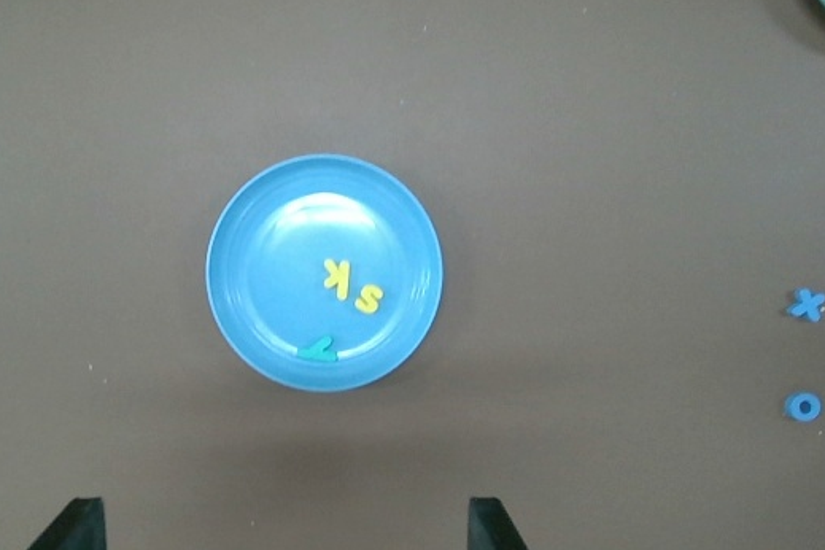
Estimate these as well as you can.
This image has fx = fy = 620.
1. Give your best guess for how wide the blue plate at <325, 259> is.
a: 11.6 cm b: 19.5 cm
b
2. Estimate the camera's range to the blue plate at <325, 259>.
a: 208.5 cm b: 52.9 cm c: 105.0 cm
b
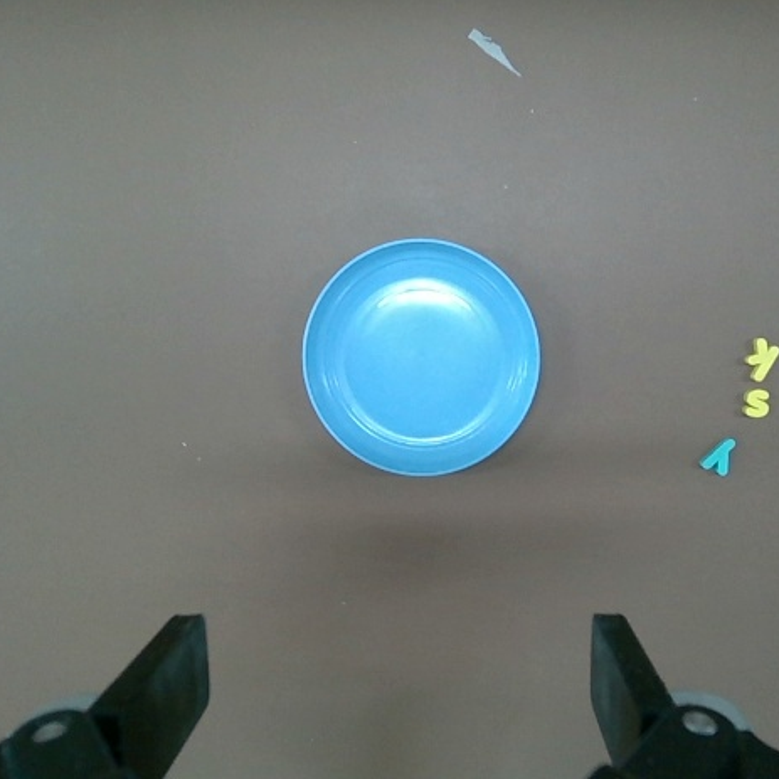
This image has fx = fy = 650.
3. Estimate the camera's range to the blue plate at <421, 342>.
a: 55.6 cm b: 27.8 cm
a
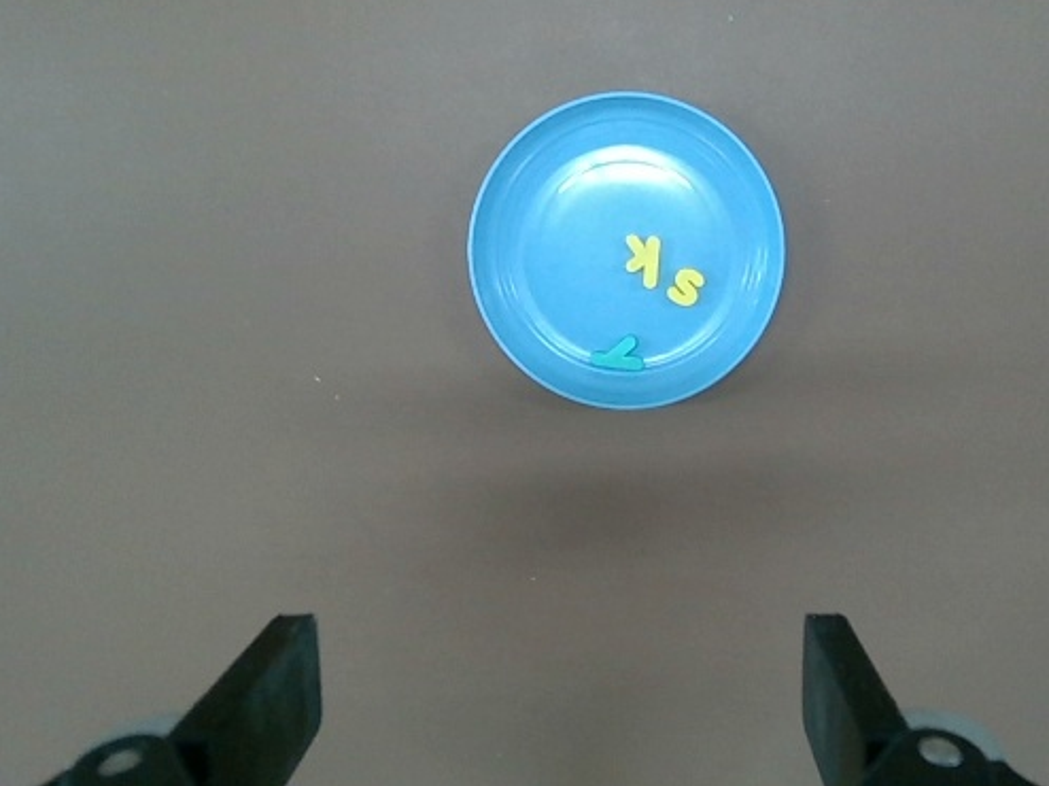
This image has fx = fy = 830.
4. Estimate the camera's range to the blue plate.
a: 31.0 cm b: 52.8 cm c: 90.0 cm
b
